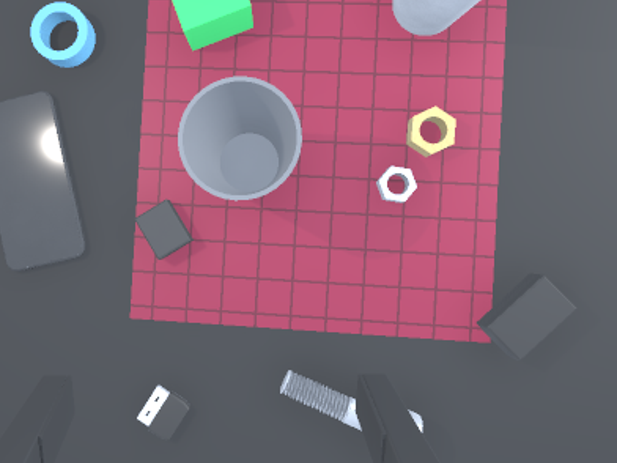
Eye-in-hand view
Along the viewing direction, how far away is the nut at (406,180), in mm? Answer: It's about 449 mm away.
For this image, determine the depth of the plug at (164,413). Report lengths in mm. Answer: Looks like 437 mm.
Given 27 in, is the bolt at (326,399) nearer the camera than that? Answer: Yep.
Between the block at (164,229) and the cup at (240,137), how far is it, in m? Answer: I get 0.095 m.
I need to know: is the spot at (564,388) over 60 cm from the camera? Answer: Nope.
